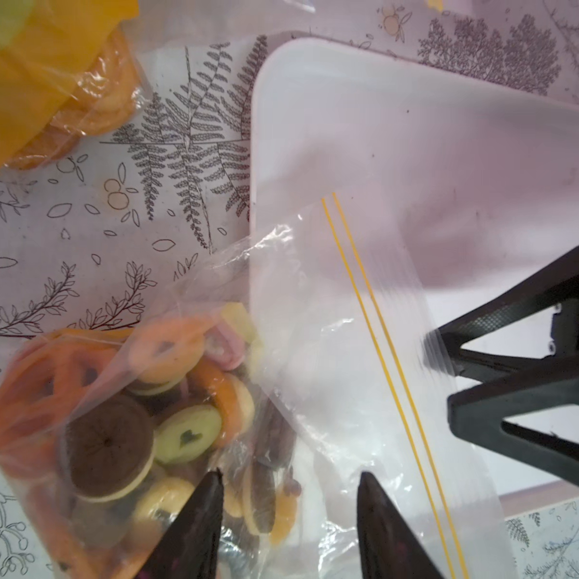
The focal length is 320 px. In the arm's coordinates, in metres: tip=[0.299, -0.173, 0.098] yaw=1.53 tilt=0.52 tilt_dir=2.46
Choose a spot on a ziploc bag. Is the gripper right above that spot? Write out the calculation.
Ziploc bag: pixel (29, 73)
Spot straight below the gripper: (251, 407)
Error right in the picture ≈ -0.079 m
Error up in the picture ≈ 0.123 m
Picture right, in the arm's axes = (cos(yaw), sin(yaw)) = (cos(1.53), sin(1.53)) = (0.041, 0.999)
Picture up, in the arm's axes = (-sin(yaw), cos(yaw)) = (-0.999, 0.041)
Move = error right × picture right + error up × picture up = -0.079 × (0.041, 0.999) + 0.123 × (-0.999, 0.041) = (-0.126, -0.074) m
Goal = tip + move = (0.299, -0.173) + (-0.126, -0.074) = (0.173, -0.247) m
Length of the move = √((-0.126)² + (-0.074)²) = 0.146 m
Lined up (within 0.02 m)? 0.146 ≥ 0.02, so no
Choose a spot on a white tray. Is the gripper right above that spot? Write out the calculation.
White tray: pixel (511, 175)
Spot straight below the gripper: (251, 407)
Error right in the picture ≈ 0.182 m
Error up in the picture ≈ 0.122 m
Picture right, in the arm's axes = (cos(yaw), sin(yaw)) = (cos(1.53), sin(1.53)) = (0.041, 0.999)
Picture up, in the arm's axes = (-sin(yaw), cos(yaw)) = (-0.999, 0.041)
Move = error right × picture right + error up × picture up = 0.182 × (0.041, 0.999) + 0.122 × (-0.999, 0.041) = (-0.114, 0.187) m
Goal = tip + move = (0.299, -0.173) + (-0.114, 0.187) = (0.185, 0.014) m
Length of the move = √((-0.114)² + 0.187²) = 0.219 m
Lined up (within 0.02 m)? 0.219 ≥ 0.02, so no
